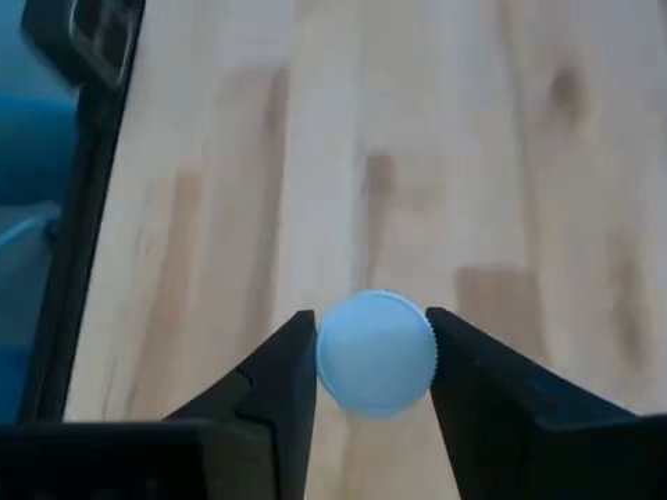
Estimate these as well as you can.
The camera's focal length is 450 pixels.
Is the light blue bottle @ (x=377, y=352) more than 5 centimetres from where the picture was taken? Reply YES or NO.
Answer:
YES
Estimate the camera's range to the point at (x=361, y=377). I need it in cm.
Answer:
From the lens, the point at (x=361, y=377) is about 9.2 centimetres away.
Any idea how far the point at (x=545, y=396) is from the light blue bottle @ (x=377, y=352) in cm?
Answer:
The 3D distance between the point at (x=545, y=396) and the light blue bottle @ (x=377, y=352) comes to 3.6 centimetres.
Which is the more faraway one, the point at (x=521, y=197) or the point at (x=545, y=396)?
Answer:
For the point at (x=521, y=197) versus the point at (x=545, y=396), the deeper object is the point at (x=521, y=197).
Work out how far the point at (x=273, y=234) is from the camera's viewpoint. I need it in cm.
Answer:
The depth of the point at (x=273, y=234) is 23.0 centimetres.
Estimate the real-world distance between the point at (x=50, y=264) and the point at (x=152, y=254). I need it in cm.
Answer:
The segment joining the point at (x=50, y=264) and the point at (x=152, y=254) has a length of 5.2 centimetres.
